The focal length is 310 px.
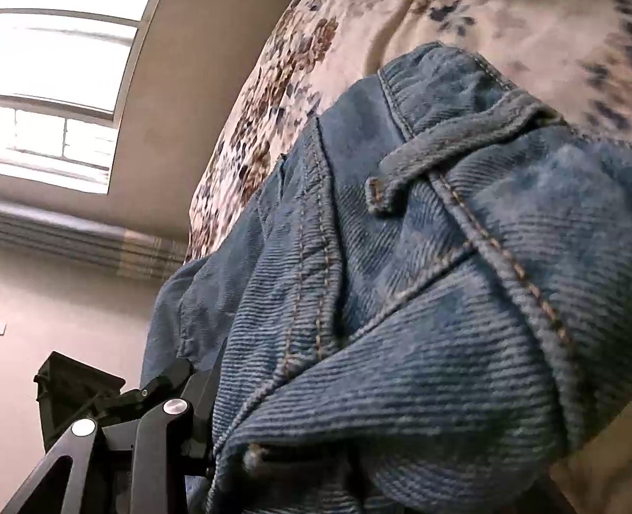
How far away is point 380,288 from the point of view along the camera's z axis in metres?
0.073

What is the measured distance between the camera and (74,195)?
5.397 feet

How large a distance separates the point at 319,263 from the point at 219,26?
5.180 ft

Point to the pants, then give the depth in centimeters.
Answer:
(418, 328), 5.9 centimeters

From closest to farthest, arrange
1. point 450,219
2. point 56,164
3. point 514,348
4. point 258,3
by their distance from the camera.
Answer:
point 514,348
point 450,219
point 258,3
point 56,164

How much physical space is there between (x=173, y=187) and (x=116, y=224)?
1.973 ft

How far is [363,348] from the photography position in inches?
2.52

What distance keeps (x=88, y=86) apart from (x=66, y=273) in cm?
152.8

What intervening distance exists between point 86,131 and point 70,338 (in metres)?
1.476

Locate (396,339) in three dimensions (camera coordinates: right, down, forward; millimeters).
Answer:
(17, 17, 60)

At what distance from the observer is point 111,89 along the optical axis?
4.463 feet

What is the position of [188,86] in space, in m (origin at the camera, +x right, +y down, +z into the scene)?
(-0.638, -0.893, 1.321)

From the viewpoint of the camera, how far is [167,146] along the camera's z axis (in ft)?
5.104

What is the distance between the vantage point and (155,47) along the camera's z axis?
111.2 cm

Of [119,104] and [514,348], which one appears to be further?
[119,104]

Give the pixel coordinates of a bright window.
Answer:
(35, 58)

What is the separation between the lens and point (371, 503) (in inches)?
1.92

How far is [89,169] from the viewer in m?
1.744

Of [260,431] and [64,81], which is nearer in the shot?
[260,431]
